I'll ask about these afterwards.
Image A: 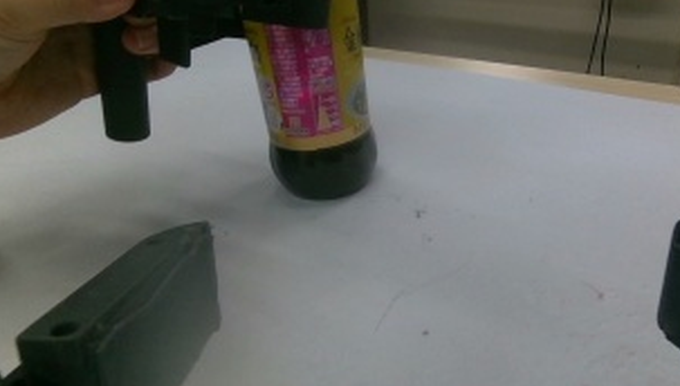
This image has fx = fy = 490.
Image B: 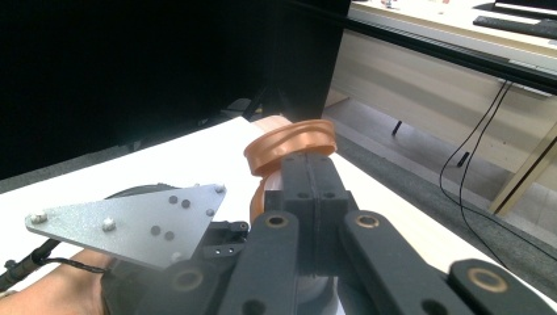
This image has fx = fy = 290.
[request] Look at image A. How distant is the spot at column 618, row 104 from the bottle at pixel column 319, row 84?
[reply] 254mm
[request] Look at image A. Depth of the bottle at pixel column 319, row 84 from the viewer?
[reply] 255mm
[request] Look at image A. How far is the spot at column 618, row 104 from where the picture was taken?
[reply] 364mm
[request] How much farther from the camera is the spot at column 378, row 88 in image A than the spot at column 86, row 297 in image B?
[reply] 281mm
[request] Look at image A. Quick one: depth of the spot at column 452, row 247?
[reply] 240mm
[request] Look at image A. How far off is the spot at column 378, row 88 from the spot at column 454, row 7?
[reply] 1255mm
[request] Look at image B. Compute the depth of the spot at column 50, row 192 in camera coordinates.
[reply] 421mm
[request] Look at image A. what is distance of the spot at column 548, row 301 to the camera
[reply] 200mm
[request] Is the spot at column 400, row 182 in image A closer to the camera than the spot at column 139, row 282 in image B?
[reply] Nope
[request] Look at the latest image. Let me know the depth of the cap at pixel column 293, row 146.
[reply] 149mm
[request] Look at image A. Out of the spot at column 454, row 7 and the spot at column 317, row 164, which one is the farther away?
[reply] The spot at column 454, row 7
